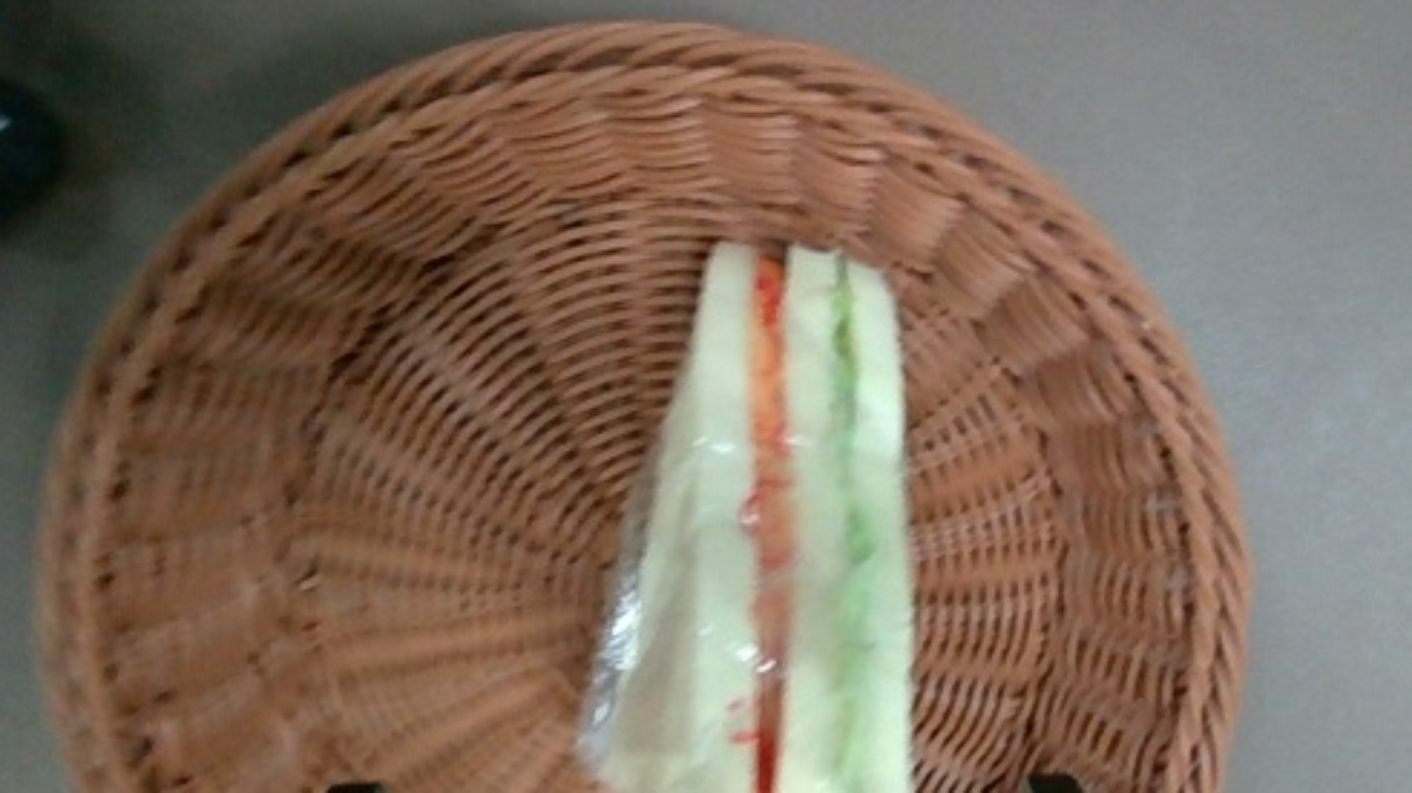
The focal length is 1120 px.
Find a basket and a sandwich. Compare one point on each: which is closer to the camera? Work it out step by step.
Basket: at (283, 515), depth ≈ 29.6 cm
Sandwich: at (769, 601), depth ≈ 25.6 cm
Comparison: 25.6 < 29.6
Closer to the camera: sandwich
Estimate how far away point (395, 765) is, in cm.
30.3
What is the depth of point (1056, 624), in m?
0.316
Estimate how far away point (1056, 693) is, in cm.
31.6
